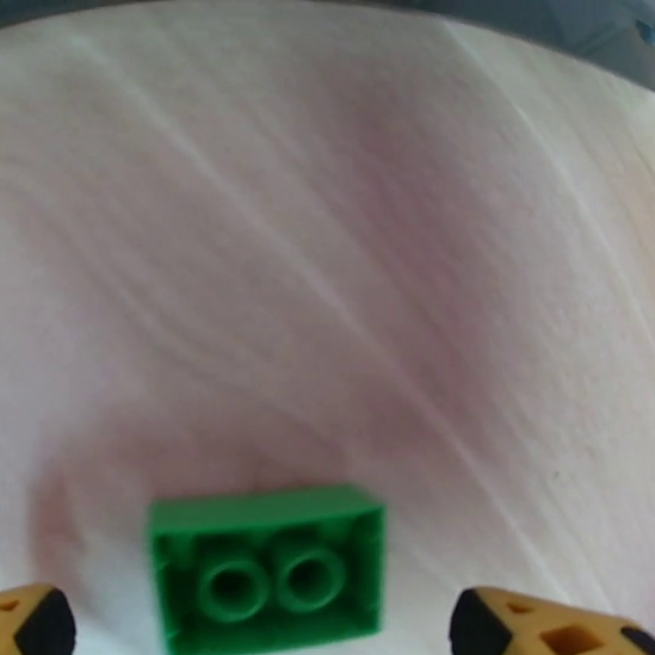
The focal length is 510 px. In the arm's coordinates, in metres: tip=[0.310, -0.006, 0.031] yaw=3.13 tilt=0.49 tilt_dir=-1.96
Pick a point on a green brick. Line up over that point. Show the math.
Green brick: pixel (259, 573)
Spot straight below the gripper: (265, 610)
Offset right in the image ≈ -0.001 m
Offset up in the image ≈ 0.009 m
Image right, in the arm's axes = (cos(yaw), sin(yaw)) = (cos(3.13), sin(3.13)) = (-1.000, 0.012)
Image up, in the arm's axes = (-sin(yaw), cos(yaw)) = (-0.012, -1.000)
Move = offset right × image right + offset up × image up = -0.001 × (-1.000, 0.012) + 0.009 × (-0.012, -1.000) = (0.001, -0.009) m
Goal = tip + move = (0.310, -0.006) + (0.001, -0.009) = (0.311, -0.015) m
Distance to move = √(0.001² + (-0.009)²) = 0.009 m
Lined up before the move (within 0.02 m)? 0.009 < 0.02, so yes
